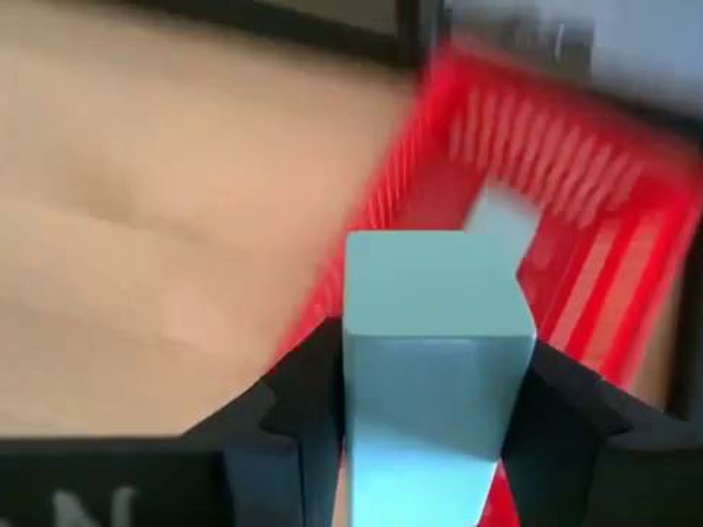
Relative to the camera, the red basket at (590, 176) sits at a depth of 19.6 cm.
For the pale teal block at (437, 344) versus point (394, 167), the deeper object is point (394, 167).
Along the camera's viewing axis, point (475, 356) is 7.6 cm out.
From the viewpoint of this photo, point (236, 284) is 21.8 cm away.
